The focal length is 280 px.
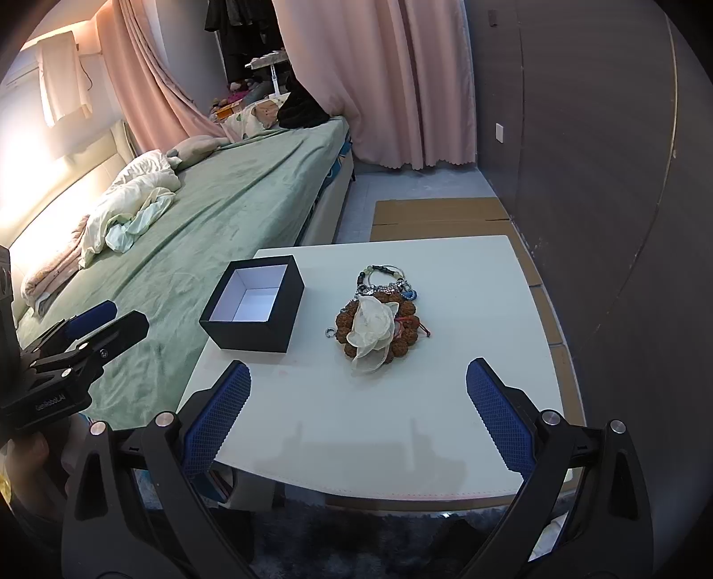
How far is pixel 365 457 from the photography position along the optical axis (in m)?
0.218

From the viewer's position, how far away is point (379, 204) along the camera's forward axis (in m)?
1.462

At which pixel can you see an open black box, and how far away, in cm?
[254, 308], 38.5 cm

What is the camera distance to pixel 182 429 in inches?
2.40

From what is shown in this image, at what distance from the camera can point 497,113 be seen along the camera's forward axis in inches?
40.84

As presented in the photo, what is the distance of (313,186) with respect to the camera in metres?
0.878

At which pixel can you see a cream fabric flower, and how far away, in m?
(372, 331), 0.270 m

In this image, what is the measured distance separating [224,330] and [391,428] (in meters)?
0.223

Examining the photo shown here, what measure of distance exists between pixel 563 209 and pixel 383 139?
47.52 inches

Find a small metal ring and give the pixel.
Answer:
[329, 331]

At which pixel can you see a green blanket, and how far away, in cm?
(214,213), 68.0 cm

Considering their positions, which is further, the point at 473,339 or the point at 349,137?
the point at 349,137

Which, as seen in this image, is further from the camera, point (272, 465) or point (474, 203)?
point (474, 203)

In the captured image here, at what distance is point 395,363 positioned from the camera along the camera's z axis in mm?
289

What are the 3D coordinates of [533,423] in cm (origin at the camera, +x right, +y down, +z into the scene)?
(5.3, 4.1, 6.1)

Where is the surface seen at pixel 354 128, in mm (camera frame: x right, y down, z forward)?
(-17, -992, 1538)

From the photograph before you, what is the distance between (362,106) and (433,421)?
5.624ft

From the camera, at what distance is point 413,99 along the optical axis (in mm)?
1285

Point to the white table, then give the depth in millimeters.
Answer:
[378, 427], 239 millimeters

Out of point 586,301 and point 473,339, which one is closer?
point 473,339

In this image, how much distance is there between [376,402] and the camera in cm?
26.0

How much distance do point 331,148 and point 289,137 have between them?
30.1 centimetres
